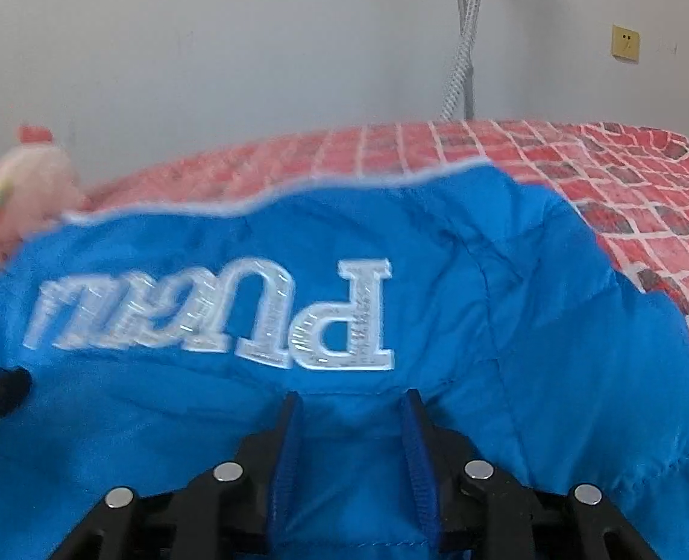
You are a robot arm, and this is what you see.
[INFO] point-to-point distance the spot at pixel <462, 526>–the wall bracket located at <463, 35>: 0.765 m
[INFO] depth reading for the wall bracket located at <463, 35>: 0.575 m
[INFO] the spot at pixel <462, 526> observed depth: 0.058 m
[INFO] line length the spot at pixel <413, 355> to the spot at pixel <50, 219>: 0.577 m
